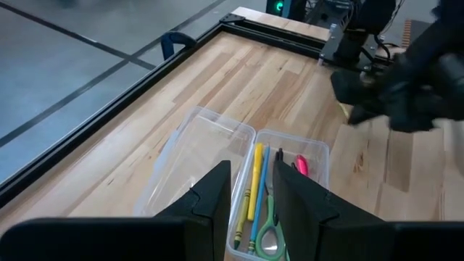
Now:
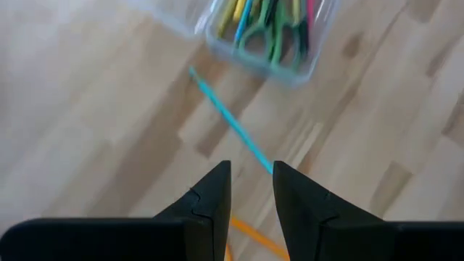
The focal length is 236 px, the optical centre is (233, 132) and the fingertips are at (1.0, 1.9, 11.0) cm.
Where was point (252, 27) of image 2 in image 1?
[264, 226]
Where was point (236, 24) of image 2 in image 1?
[250, 223]
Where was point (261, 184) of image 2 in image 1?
out of view
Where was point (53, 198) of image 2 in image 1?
out of view
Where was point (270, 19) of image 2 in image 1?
[277, 218]
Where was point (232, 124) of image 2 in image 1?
out of view
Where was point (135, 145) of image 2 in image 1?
out of view
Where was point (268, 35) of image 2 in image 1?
[278, 230]
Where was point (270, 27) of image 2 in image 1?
[279, 224]
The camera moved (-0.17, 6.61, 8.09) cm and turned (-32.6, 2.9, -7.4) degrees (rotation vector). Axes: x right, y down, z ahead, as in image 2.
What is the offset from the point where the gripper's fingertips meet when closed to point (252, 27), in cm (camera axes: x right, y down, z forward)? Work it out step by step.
Match in image 1: (264, 226)
Lens distortion: small
With the camera's turn undone = (264, 226) rotated by (32.6, -2.9, 7.4) degrees = (247, 89)
Parallax in y = 89 − 27 = 62 px
Pixels from centre = 89 − 132 = -43 px
Depth = (focal length × move down − pixels from centre × move ahead) ÷ parallax = (236 × 6.61 − (-43) × 8.09) ÷ 62 = (1559.96 − (-347.87)) ÷ 62 = 1907.83 ÷ 62 = 30.8 cm
Right of the camera ≈ 2.5 cm
Down from the camera ≈ -13.9 cm
Offset = (right, down, depth) − fingertips = (2.5, -13.9, 30.8) − (1.0, 1.9, 11.0) = (1.5, -15.8, 19.8) cm
Would the fingertips close on that exact spot? no
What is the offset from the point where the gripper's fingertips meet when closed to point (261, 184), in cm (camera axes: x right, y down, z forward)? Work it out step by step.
Match in image 1: out of view, so can't triangulate
Depth ≈ 28.6 cm
Right of the camera = (x − centre x) × depth ÷ focal length = (261 − 233) × 28.6 ÷ 236 = 3.4 cm
Down from the camera = (y − centre y) × depth ÷ focal length = (184 − 132) × 28.6 ÷ 236 = 6.3 cm
Offset = (right, down, depth) − fingertips = (3.4, 6.3, 28.6) − (1.0, 1.9, 11.0) = (2.4, 4.4, 17.6) cm
Would the fingertips close on that exact spot? no
